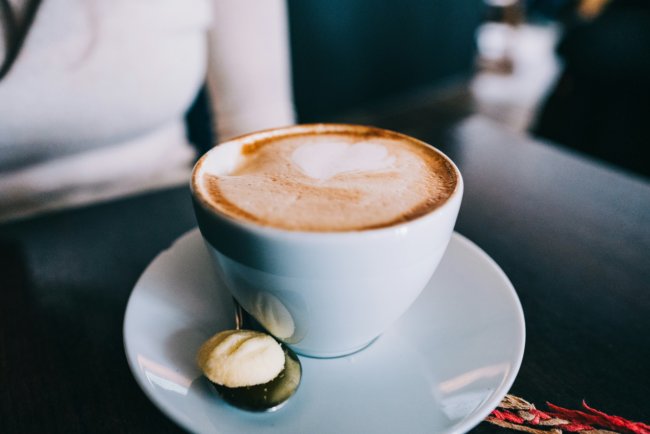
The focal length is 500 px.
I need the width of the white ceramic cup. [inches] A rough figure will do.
3
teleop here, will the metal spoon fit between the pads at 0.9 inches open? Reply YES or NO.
NO
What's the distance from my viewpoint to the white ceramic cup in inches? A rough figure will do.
7
